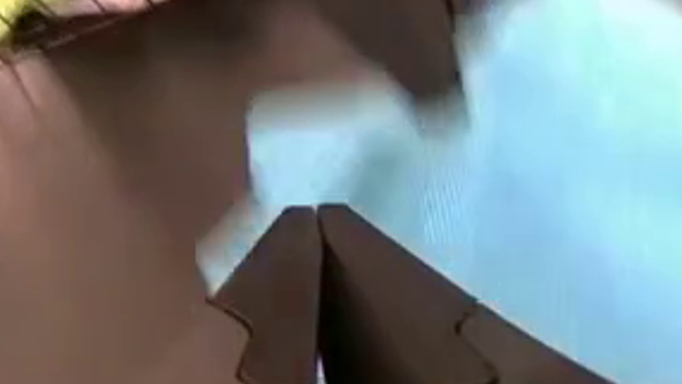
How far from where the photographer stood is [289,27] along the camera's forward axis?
1.371 ft

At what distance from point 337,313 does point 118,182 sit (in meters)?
0.33

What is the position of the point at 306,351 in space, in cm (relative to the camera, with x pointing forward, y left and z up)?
(6.7, 0.3, -1.3)

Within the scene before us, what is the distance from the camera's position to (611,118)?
1.061 feet

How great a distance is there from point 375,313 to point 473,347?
11 mm

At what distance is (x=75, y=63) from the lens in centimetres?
46.9

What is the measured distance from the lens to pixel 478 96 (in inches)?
13.80

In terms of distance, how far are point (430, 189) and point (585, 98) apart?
0.07 meters

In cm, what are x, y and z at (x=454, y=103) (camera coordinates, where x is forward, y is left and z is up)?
(16.8, -2.3, 1.9)

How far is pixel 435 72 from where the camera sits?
0.540 feet

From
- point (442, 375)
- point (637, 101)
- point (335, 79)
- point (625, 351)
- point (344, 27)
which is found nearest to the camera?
point (442, 375)

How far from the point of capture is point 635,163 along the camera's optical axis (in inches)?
12.18

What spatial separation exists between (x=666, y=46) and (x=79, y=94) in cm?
31.4

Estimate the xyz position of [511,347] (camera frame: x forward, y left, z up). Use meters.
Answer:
(0.070, -0.014, -0.013)

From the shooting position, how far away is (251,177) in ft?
1.21

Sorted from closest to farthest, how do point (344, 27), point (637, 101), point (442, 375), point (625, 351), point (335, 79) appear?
1. point (442, 375)
2. point (344, 27)
3. point (625, 351)
4. point (637, 101)
5. point (335, 79)

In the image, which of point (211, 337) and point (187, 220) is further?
point (187, 220)

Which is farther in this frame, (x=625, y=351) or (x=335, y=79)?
(x=335, y=79)

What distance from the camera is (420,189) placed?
0.33 m

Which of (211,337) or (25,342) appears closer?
(211,337)

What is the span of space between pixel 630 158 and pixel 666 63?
0.05 meters

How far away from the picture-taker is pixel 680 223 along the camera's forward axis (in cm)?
29.2

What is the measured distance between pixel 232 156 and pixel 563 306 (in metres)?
0.17
